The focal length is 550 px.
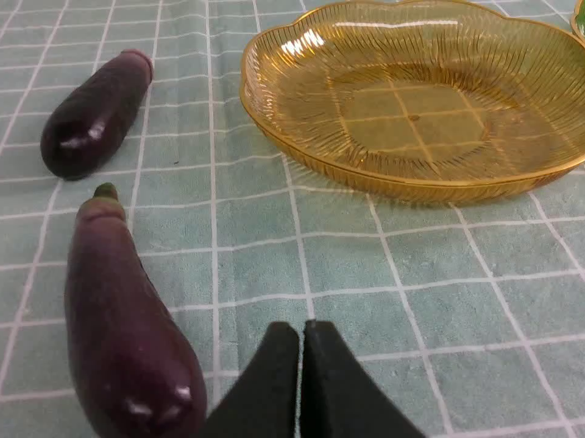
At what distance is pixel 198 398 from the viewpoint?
191 millimetres

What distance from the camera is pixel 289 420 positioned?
0.264 ft

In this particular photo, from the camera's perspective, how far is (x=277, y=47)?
41.0 centimetres

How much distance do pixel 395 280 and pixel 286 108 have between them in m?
0.171

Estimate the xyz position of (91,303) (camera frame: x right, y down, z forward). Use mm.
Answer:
(-79, 34, 217)

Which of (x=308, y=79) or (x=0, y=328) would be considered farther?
(x=308, y=79)

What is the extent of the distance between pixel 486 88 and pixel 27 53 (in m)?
0.378

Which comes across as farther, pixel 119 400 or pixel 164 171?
pixel 164 171

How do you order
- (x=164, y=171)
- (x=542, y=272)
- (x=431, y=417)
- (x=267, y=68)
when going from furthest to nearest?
1. (x=267, y=68)
2. (x=164, y=171)
3. (x=542, y=272)
4. (x=431, y=417)

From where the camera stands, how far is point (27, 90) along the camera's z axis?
1.394ft

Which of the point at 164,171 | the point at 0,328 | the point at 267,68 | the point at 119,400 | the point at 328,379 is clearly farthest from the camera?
the point at 267,68

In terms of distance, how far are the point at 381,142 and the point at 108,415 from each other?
25.7 cm

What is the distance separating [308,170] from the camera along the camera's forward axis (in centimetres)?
34.6

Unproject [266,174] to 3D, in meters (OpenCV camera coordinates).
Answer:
(-0.016, -0.028, 0.345)

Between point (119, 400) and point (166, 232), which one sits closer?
point (119, 400)

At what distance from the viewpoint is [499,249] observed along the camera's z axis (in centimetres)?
29.7

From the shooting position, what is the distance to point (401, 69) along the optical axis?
0.443m

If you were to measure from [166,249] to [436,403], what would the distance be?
157 millimetres

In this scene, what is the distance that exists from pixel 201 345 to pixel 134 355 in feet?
0.200

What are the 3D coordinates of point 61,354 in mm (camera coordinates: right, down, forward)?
(-105, 62, 250)

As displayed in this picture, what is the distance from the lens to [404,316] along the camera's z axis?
26.3 centimetres

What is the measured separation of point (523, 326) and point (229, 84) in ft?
0.919

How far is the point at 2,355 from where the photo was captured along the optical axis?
0.817 feet
